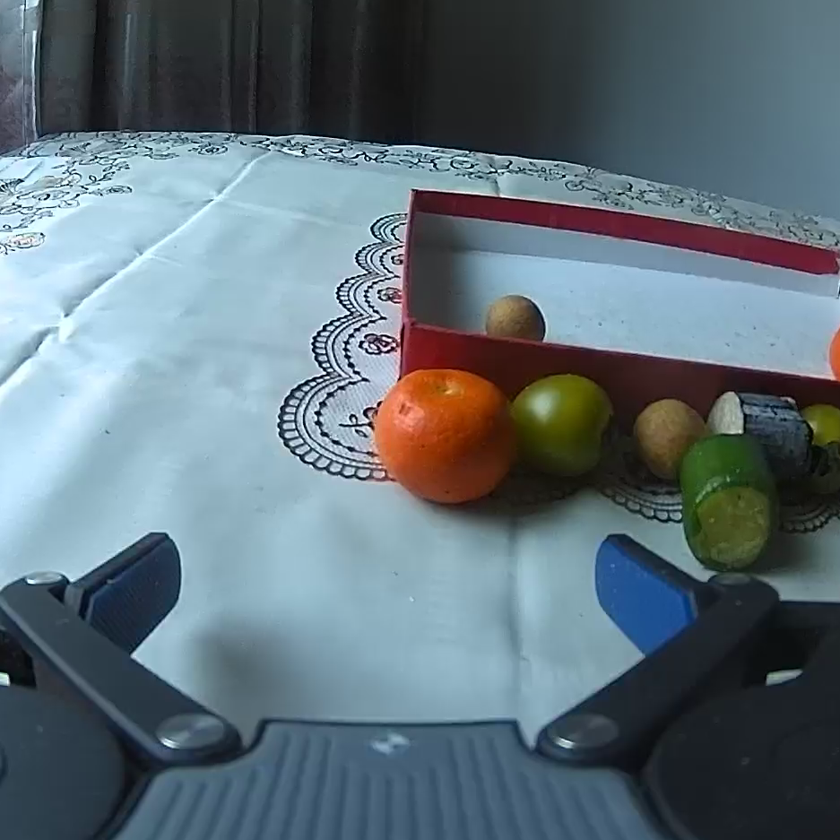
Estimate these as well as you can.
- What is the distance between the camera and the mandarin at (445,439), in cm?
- 19.4 centimetres
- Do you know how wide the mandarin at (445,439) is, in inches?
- 1.7 inches
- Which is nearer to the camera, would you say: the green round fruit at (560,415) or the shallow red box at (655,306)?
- the green round fruit
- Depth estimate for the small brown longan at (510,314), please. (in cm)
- 27.1 centimetres
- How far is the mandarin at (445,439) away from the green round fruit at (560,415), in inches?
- 1.6 inches
